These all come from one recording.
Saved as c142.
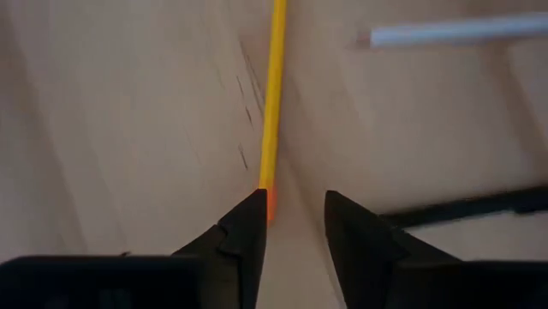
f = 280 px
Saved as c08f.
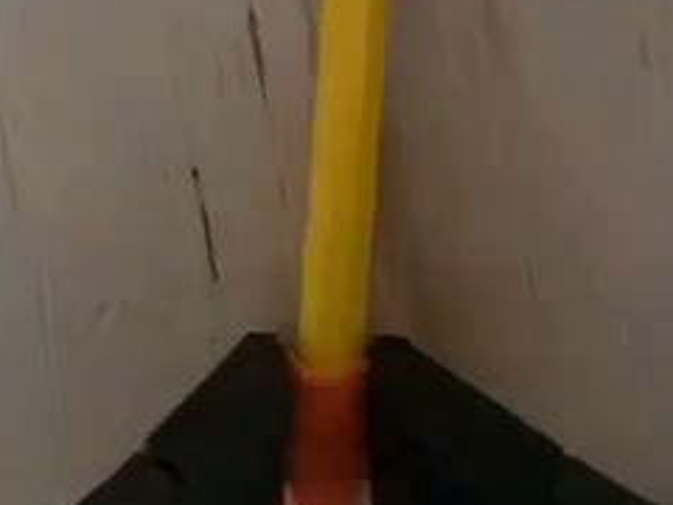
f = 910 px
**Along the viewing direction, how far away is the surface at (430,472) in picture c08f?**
80mm

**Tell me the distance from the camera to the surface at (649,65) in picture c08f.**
102mm

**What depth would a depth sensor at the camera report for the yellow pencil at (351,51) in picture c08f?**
95mm

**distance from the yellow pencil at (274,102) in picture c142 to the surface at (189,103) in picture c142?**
46mm

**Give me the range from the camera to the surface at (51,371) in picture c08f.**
100mm

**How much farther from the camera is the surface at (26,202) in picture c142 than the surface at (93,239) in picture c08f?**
44mm

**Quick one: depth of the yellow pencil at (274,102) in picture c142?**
149mm

